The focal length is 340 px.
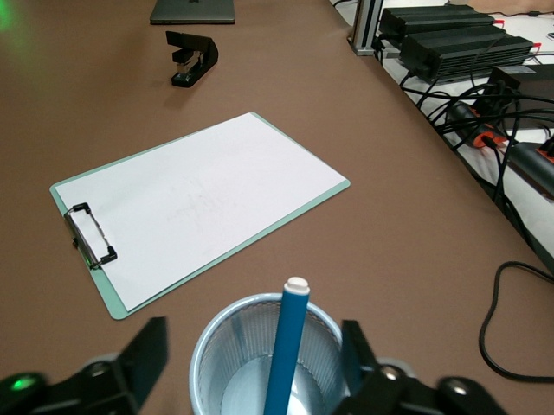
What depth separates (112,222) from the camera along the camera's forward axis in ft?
1.219

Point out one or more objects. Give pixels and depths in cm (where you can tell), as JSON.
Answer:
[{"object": "blue mesh cup", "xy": [267, 367]}, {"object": "blue marker", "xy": [286, 347], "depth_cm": 19.7}]

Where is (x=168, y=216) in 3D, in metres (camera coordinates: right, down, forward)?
(-0.126, 0.009, 0.382)

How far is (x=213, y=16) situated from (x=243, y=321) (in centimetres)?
86.4

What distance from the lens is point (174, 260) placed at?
34.1cm

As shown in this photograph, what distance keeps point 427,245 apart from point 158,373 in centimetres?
31.7

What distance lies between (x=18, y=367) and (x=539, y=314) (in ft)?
1.516

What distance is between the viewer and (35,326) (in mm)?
289

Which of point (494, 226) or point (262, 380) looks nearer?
point (262, 380)

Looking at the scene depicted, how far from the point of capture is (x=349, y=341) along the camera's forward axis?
0.433 feet

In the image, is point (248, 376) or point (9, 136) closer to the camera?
point (248, 376)

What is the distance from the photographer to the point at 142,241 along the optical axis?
355mm

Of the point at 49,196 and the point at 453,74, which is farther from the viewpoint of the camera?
the point at 453,74

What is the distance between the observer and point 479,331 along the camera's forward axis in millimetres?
303

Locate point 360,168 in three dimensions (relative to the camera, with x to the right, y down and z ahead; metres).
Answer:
(0.112, -0.056, 0.462)

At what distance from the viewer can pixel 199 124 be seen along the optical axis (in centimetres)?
52.2

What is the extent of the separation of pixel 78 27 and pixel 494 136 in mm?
917

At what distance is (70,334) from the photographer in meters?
0.287
